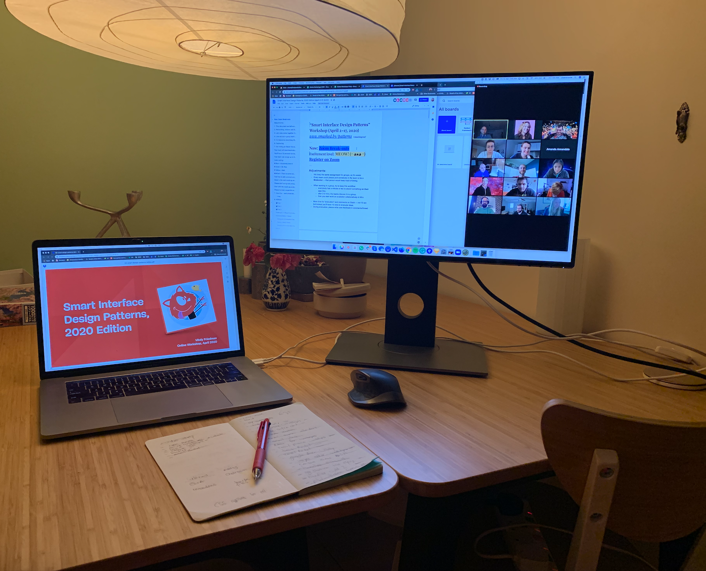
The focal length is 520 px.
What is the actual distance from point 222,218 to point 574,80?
1.47 meters

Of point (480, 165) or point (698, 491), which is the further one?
point (480, 165)

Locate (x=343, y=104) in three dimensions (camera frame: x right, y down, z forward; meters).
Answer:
(-0.02, -0.37, 1.04)

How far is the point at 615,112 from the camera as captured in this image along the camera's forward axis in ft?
3.93

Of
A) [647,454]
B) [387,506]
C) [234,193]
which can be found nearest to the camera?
[647,454]

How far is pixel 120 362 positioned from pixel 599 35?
126cm

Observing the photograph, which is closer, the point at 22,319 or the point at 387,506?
the point at 22,319

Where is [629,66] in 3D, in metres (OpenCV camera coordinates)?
(0.62, -0.49, 1.16)

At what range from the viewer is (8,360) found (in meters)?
1.03

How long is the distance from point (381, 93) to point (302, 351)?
554 mm

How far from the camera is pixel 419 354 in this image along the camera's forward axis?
1.08 meters

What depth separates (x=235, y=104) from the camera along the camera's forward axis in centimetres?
202

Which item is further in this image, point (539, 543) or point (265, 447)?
point (539, 543)

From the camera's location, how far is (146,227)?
193 centimetres

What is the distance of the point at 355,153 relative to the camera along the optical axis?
105 cm

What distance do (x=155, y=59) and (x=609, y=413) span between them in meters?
1.20

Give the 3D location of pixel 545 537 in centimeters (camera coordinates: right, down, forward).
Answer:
(37, 48, 99)

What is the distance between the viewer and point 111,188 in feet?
6.03

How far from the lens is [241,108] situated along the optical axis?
2.04 meters

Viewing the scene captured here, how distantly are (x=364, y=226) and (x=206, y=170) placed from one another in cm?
116

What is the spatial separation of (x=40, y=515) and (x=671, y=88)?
1.30 metres

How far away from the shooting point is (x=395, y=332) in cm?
114

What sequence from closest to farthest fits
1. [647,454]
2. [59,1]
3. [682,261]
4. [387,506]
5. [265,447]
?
[647,454]
[265,447]
[59,1]
[682,261]
[387,506]
